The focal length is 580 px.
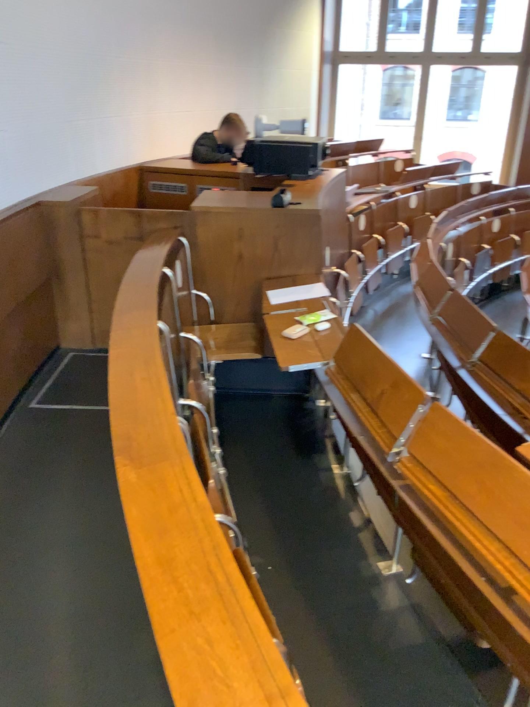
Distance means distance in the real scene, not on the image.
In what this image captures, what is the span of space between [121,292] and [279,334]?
27.7 inches

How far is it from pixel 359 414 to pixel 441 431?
0.45m

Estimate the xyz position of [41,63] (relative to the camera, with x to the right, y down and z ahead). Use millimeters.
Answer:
(-1217, -1543, 3195)

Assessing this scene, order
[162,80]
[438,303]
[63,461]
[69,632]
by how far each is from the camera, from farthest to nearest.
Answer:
[162,80]
[438,303]
[63,461]
[69,632]

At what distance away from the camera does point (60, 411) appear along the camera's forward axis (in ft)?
9.38

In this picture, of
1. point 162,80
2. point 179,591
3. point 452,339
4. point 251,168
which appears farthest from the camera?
point 162,80

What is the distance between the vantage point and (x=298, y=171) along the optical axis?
4156mm

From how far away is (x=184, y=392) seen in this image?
2.43m

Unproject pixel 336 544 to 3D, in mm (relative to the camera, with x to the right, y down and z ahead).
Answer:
(298, 811, 2391)

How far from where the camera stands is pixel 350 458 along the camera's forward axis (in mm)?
2912

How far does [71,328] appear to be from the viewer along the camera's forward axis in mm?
3510

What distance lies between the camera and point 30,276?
2.96 meters

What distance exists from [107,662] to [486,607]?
1055mm

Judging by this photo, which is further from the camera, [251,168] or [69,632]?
[251,168]

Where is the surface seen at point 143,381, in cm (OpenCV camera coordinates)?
(-31, 9, 152)

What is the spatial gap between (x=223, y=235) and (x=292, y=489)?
143cm

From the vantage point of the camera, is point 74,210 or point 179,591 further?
point 74,210

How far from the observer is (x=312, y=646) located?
6.36 feet

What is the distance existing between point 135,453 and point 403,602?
1.37m

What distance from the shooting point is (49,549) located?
201 cm

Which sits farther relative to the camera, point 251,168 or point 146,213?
point 251,168

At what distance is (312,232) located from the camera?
319 centimetres

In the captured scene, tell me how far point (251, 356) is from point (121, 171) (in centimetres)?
205
